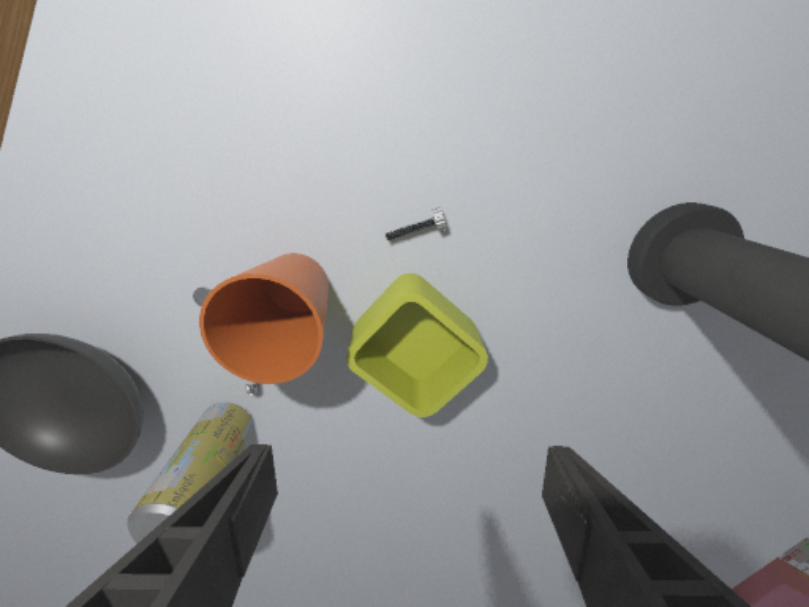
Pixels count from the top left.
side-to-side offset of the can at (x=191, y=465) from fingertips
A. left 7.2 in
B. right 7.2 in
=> A.
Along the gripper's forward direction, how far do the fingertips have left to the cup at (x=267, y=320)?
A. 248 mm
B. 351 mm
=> A.
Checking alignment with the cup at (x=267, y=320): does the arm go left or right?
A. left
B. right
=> A.
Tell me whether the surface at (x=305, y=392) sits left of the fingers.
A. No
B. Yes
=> B.
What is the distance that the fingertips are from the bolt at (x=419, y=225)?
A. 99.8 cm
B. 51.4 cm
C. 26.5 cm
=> C.
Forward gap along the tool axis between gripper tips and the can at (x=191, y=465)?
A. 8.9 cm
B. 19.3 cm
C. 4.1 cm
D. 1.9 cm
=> B.
